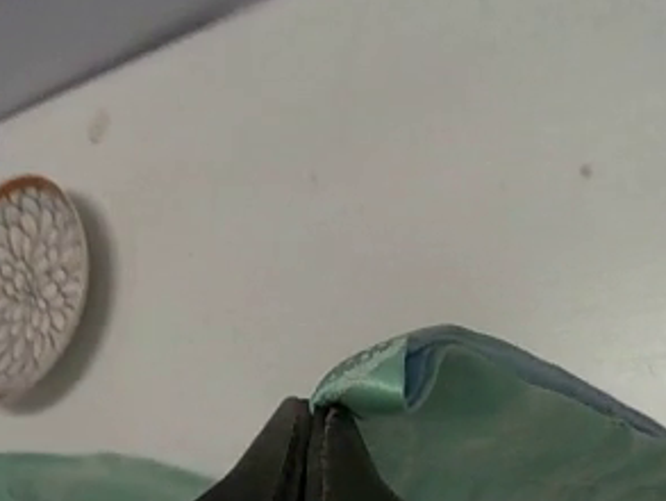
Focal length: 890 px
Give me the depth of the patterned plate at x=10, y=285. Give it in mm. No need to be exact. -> 834
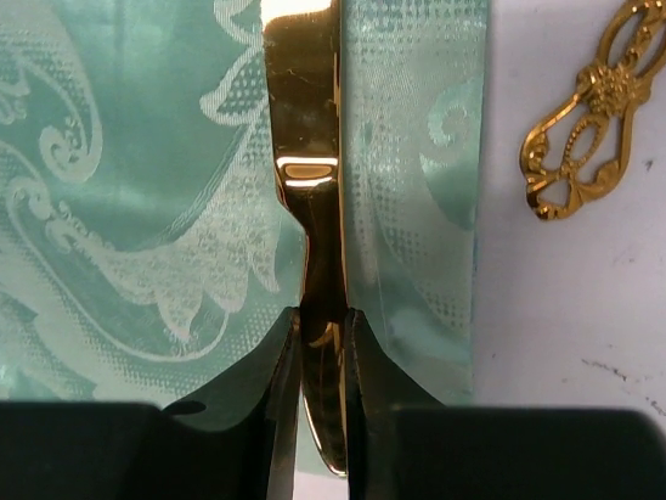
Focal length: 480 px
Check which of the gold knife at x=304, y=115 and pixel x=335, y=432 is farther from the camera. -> pixel x=335, y=432
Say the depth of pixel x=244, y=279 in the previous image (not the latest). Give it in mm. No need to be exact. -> 679
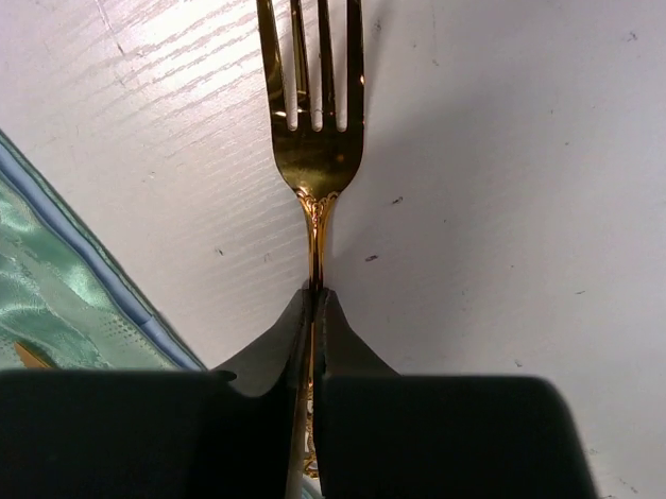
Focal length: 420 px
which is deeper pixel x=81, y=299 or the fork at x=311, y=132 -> pixel x=81, y=299
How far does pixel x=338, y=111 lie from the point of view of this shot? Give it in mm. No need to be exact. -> 118
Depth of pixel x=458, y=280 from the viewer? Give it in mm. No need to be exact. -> 143
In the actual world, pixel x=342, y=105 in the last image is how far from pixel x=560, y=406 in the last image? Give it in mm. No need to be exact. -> 102
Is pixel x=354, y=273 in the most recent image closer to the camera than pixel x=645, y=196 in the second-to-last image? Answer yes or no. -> no
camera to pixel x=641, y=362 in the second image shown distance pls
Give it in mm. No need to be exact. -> 140
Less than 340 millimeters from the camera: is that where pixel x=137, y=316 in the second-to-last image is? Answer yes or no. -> yes
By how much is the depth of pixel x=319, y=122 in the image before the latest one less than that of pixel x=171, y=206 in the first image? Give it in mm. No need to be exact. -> 621
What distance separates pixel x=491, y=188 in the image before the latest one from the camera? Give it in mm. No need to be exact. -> 127
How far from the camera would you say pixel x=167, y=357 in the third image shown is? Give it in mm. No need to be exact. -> 162
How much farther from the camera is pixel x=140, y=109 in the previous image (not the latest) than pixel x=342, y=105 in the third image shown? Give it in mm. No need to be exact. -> 24
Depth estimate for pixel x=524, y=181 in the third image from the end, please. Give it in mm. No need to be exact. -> 565
